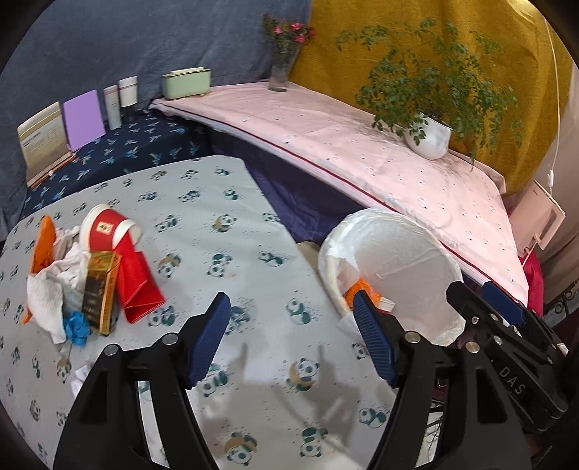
**Question:** Assess if the spot at (259, 333) is at a larger distance from the camera than the spot at (110, 136).
**Answer:** no

**Question:** Report the depth value at the spot at (295, 217). (Unit: centimeters) Reply in plain English.
**Answer:** In this image, the depth of the spot at (295, 217) is roughly 76.4 centimeters.

**Question:** Give me the depth of the spot at (267, 255). (Unit: centimeters) Reply in plain English.
**Answer:** The spot at (267, 255) sits 28.7 centimeters from the camera.

**Question:** Please verify whether the lens is less than 30 centimeters from the spot at (413, 97).
**Answer:** no

**Question:** Am I right that the spot at (343, 81) is closer to the camera than the spot at (449, 99), or not?
**Answer:** no

**Question:** need distance the spot at (110, 136) to the spot at (413, 97)
(Unit: centimeters) Reply in plain English.
**Answer:** Going straight from the spot at (110, 136) to the spot at (413, 97) covers 106.4 centimeters.

